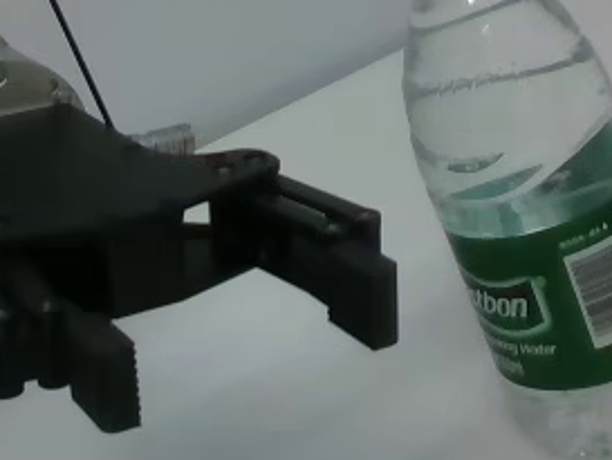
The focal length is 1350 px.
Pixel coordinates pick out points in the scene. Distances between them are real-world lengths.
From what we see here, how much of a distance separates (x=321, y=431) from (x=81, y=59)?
0.392 meters

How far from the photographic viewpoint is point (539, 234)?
1.299ft

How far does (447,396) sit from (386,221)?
0.164 meters

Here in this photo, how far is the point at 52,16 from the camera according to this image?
803mm

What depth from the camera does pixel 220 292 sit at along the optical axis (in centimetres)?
63.9

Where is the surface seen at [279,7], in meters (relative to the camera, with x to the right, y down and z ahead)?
(-0.016, -0.139, 0.846)

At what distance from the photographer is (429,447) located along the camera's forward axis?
1.535 feet

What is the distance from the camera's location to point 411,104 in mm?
408

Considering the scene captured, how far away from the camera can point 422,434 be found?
1.563ft

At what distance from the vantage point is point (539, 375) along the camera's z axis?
1.372 ft

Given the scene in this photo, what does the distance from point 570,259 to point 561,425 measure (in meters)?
0.058

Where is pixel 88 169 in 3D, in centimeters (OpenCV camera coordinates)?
(-5.7, -1.6, 35.1)

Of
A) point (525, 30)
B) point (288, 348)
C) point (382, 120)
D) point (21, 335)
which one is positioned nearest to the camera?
point (21, 335)

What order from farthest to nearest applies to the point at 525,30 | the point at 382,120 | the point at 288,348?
the point at 382,120, the point at 288,348, the point at 525,30

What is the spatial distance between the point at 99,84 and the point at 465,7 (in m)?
0.476

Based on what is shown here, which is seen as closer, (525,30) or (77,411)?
(525,30)

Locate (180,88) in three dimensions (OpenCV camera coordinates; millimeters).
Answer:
(-78, -89, 845)

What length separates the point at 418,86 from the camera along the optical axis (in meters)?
0.400

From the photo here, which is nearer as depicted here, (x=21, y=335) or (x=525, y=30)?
(x=21, y=335)

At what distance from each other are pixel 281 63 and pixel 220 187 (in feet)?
1.733

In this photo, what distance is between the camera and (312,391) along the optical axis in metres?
0.527

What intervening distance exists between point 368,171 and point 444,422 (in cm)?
25.0
